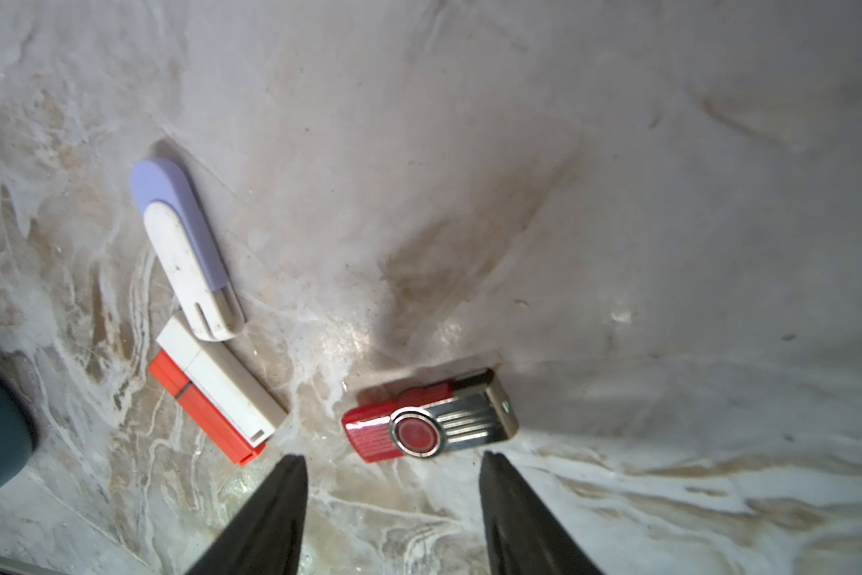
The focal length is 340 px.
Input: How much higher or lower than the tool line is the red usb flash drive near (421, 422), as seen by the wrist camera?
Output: up: 0.8 cm
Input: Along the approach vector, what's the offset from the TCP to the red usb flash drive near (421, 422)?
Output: 0.9 cm
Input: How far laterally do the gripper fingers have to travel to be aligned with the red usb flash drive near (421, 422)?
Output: right: 0.7 cm
